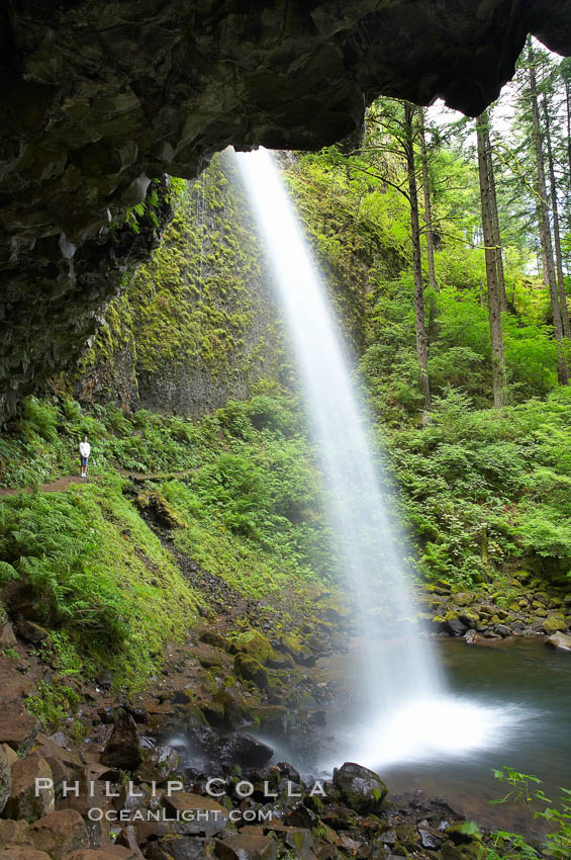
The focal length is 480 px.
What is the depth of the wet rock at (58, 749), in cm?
371.7
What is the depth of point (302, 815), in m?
4.14
